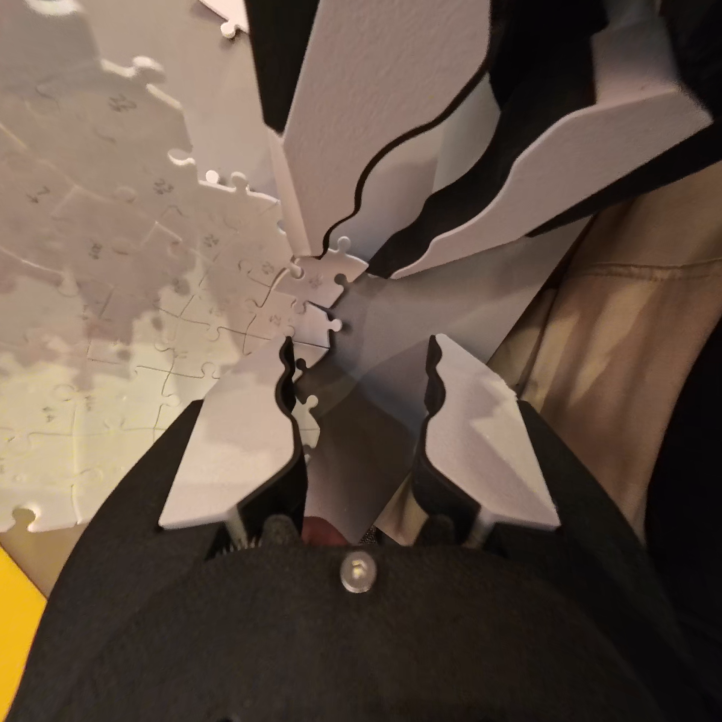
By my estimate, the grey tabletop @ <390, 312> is 0.142 meters from the camera.
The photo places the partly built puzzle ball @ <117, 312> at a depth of 0.110 meters.
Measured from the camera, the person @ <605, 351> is 0.157 meters away.
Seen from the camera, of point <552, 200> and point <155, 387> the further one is point <155, 387>.
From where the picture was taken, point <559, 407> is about 0.163 meters away.
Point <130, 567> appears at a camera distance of 0.053 meters.
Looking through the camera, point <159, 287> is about 0.116 meters away.
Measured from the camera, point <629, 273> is 0.159 meters away.
